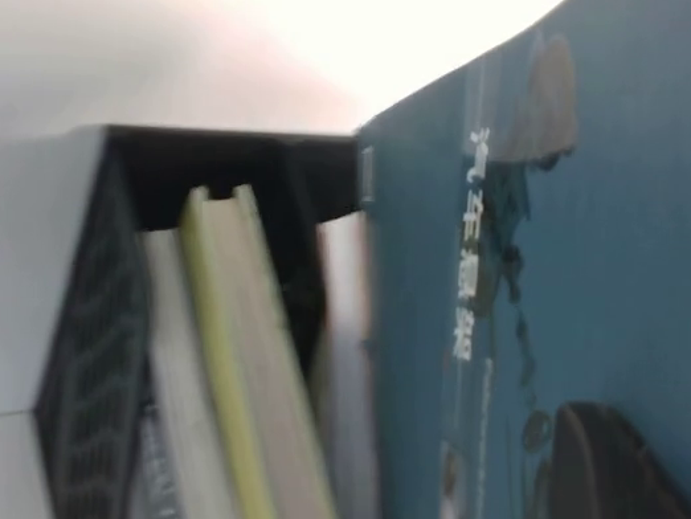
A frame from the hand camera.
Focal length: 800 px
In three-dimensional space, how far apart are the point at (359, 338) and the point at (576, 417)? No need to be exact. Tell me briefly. About 0.18 metres apart.
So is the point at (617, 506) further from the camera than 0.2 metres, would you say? No.
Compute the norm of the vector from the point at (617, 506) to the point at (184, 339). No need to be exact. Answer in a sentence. It comes to 0.21 metres.
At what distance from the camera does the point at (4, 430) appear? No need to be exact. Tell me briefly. Maybe 0.51 metres.
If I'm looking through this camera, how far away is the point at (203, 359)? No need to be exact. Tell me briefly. Roughly 0.27 metres.
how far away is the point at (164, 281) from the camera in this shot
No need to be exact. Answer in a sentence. It's about 0.28 metres away.
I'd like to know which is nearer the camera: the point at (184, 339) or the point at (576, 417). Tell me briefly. The point at (576, 417), by the look of it.
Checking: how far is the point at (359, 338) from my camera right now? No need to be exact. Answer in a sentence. I'd estimate 0.28 metres.
